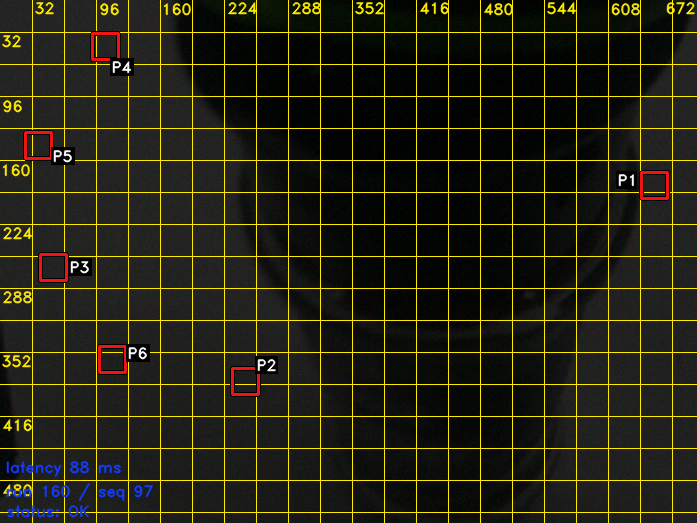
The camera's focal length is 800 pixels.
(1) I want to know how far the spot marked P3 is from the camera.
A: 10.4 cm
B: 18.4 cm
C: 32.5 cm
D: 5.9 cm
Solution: B: 18.4 cm
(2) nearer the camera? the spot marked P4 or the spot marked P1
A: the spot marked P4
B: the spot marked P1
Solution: B: the spot marked P1
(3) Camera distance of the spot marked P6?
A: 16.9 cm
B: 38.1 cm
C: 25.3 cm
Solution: A: 16.9 cm
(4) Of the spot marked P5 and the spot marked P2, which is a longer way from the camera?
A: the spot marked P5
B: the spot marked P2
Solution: A: the spot marked P5
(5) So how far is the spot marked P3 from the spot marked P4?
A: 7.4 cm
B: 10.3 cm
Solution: A: 7.4 cm
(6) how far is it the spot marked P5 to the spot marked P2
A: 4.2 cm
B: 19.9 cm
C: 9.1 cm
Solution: C: 9.1 cm
